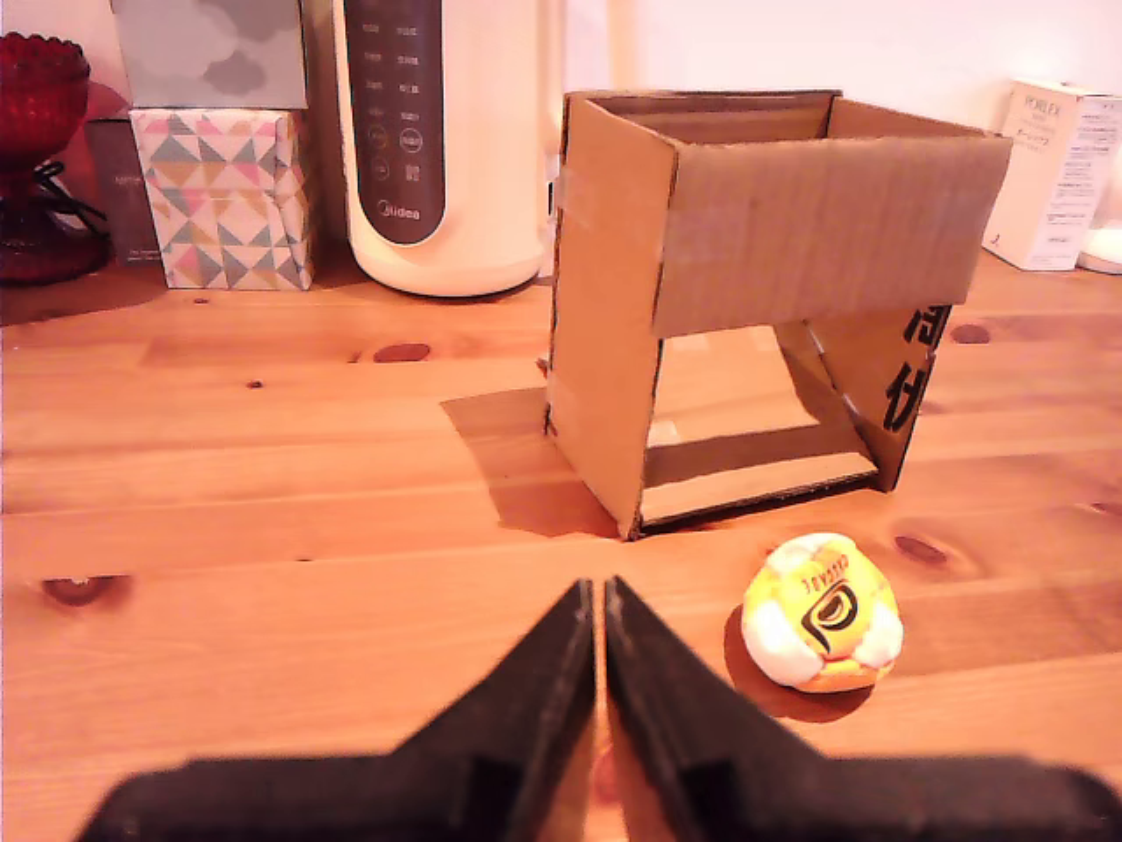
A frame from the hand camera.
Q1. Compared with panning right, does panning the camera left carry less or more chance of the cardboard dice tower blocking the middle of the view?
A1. Less

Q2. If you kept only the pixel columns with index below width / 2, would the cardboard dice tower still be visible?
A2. No

